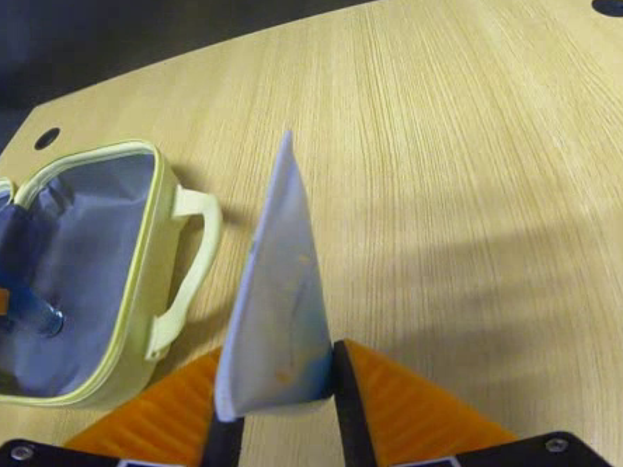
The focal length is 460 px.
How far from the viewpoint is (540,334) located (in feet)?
0.842

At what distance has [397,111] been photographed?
41.2cm

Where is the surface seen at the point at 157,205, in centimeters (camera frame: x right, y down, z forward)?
(-12.3, -2.3, 34.7)

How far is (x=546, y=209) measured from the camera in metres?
0.302

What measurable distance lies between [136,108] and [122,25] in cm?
15.1

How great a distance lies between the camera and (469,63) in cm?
41.5

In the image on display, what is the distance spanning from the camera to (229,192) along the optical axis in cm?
42.4

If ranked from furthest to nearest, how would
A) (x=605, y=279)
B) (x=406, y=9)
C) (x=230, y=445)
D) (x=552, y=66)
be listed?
(x=406, y=9)
(x=552, y=66)
(x=605, y=279)
(x=230, y=445)

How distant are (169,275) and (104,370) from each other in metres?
0.107

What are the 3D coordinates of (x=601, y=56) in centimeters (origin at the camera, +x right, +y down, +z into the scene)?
(29.9, -18.3, 35.5)

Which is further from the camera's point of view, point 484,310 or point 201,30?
point 201,30

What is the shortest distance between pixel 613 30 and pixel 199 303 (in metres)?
0.522

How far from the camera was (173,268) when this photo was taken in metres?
0.355

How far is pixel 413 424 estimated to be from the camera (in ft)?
0.345

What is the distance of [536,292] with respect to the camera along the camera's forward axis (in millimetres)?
274

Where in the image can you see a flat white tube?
[277, 296]

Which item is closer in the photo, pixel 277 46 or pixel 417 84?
pixel 417 84

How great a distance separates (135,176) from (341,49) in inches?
11.60
